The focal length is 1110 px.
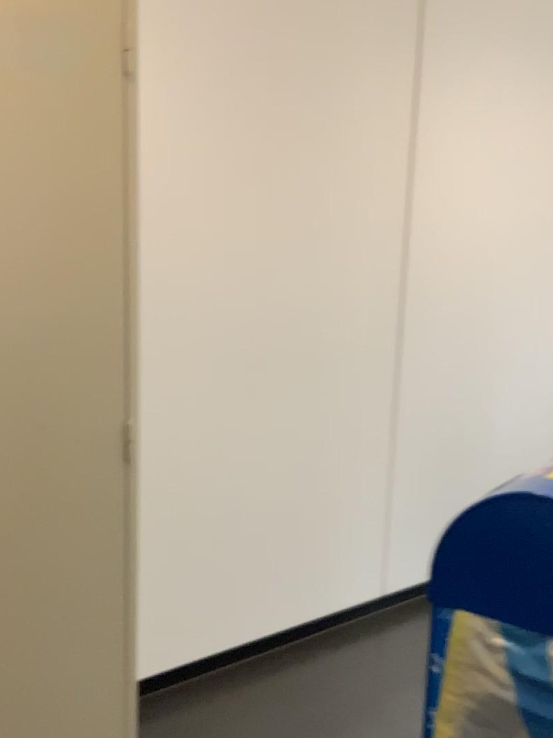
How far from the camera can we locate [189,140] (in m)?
2.91

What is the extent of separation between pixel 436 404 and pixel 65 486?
181 cm

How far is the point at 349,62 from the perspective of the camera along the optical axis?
3.30 m

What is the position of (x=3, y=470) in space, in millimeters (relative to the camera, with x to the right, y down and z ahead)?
(-544, 204, 2240)

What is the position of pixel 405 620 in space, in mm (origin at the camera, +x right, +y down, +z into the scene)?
(450, 877, 3811)

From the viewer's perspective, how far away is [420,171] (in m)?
3.59

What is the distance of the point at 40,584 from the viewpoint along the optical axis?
2341 mm

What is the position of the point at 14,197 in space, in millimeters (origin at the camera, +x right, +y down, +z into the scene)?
(-496, -323, 2150)

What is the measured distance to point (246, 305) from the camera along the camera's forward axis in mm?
3213

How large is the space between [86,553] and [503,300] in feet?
6.83

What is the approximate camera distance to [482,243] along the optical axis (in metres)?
3.83

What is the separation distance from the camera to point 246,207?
3148 millimetres

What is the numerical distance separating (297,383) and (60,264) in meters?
1.29

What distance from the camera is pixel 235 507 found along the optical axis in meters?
3.31

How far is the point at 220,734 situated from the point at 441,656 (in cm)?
133

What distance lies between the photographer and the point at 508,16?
3.73 metres

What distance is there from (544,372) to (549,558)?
252 centimetres

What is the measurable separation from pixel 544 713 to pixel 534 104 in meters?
2.65
